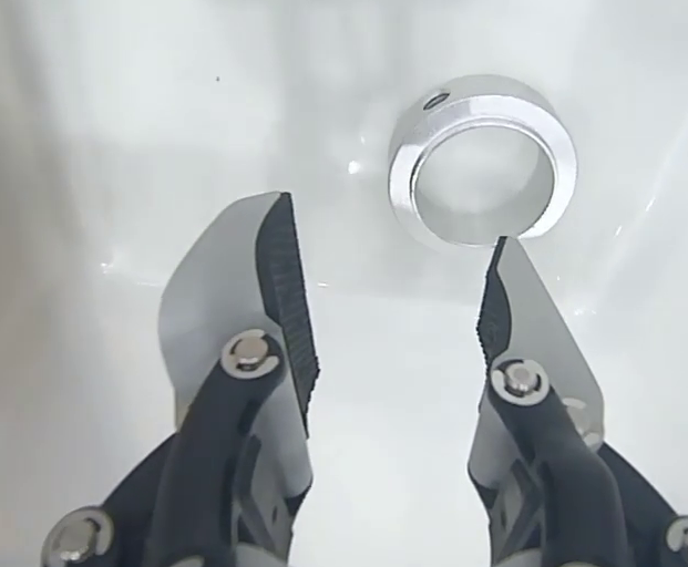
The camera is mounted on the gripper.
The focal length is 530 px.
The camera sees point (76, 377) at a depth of 16.3 centimetres.
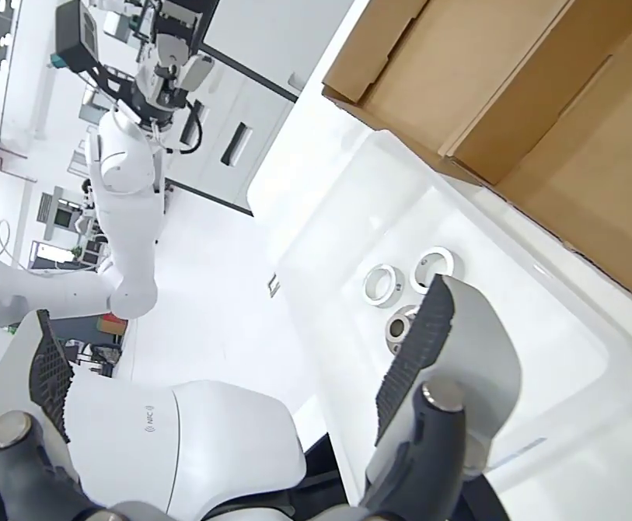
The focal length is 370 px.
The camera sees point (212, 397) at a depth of 50.1 centimetres.
